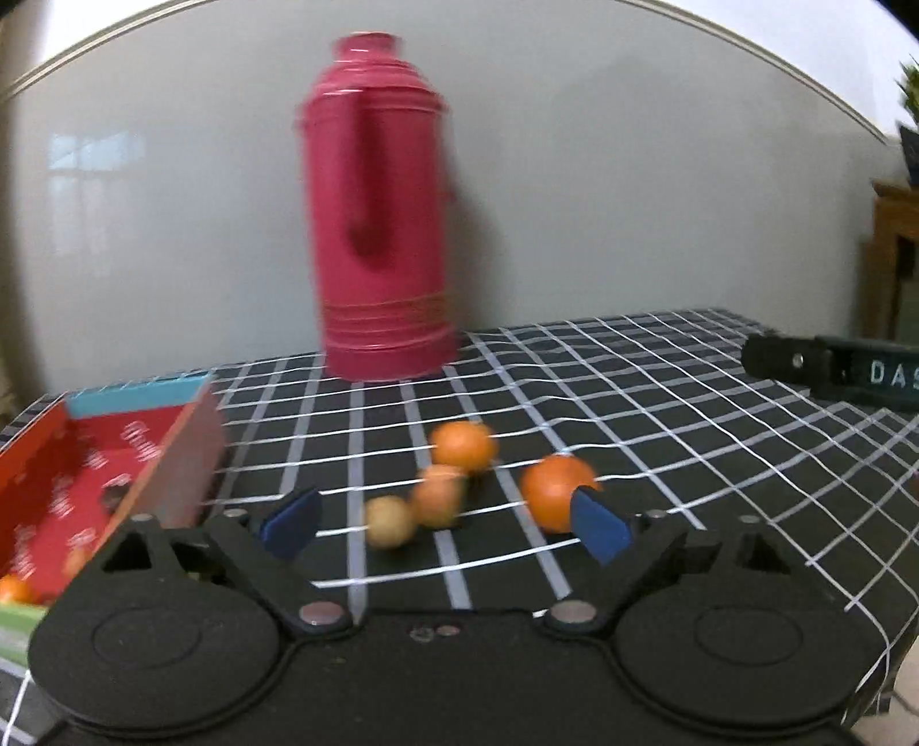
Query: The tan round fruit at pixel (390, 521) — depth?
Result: approx. 8.0 in
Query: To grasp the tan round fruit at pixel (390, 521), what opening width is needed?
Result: approx. 1.0 in
